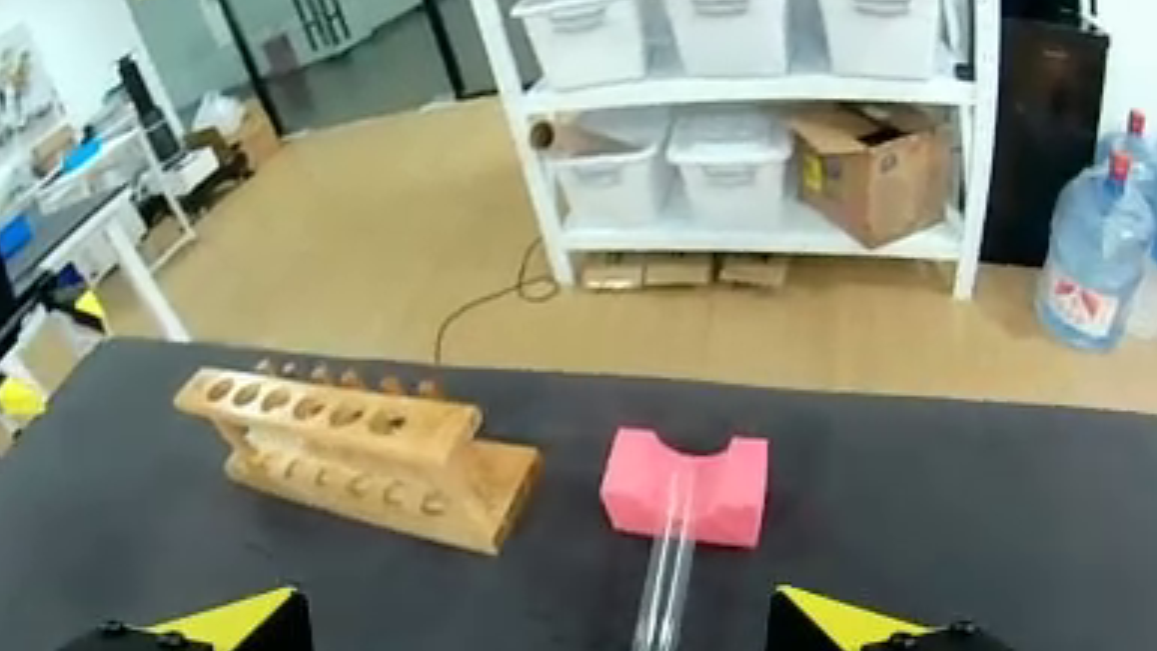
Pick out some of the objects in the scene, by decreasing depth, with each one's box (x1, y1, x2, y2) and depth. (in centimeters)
1. white plastic bin: [549, 117, 674, 228], 161.3 cm
2. white metal shelf: [564, 195, 962, 261], 148.6 cm
3. white plastic bin: [668, 111, 794, 231], 141.1 cm
4. white metal shelf: [519, 63, 977, 120], 132.2 cm
5. cardboard box: [791, 108, 953, 249], 125.1 cm
6. wooden test tube rack: [174, 369, 540, 555], 41.8 cm
7. pink block: [602, 429, 770, 549], 29.2 cm

